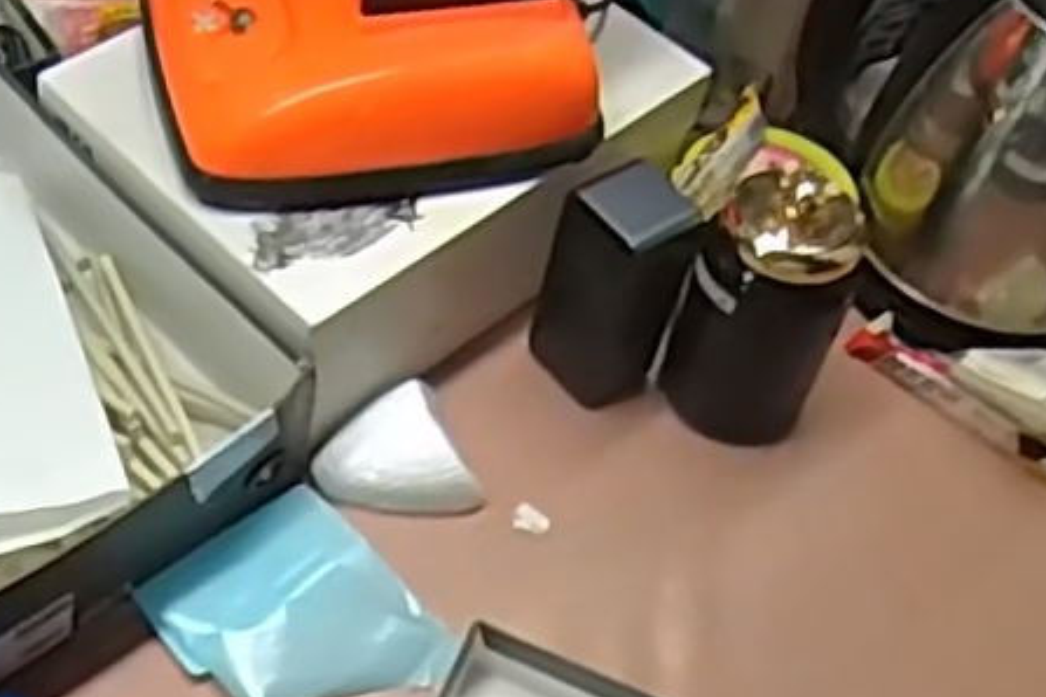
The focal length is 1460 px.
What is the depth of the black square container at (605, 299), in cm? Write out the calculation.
Edge pixels: (657, 164), (565, 392)
Physical size ≈ 12.7 cm
Size in the image = sqrt((657 - 565)^2 + (392 - 164)^2) = 246 px
Distance from the camera = focal length * physical size / size in the image = 1460 * 12.7 / 246 = 75.4 cm
